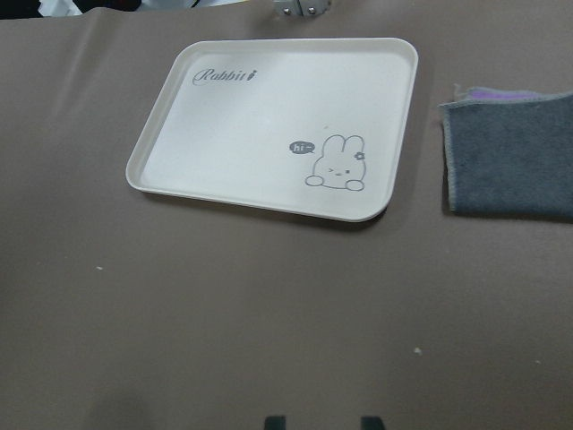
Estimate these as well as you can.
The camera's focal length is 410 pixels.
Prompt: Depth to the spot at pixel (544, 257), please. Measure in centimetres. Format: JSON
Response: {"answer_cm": 32.9}

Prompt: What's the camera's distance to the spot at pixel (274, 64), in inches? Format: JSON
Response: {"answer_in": 19.8}

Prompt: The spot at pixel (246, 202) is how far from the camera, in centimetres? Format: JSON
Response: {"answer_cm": 42.4}

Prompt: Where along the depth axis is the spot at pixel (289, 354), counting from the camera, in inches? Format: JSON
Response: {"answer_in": 14.0}

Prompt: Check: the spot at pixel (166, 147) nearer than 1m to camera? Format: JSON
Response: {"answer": true}

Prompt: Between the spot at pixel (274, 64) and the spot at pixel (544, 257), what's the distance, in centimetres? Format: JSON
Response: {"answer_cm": 35.5}

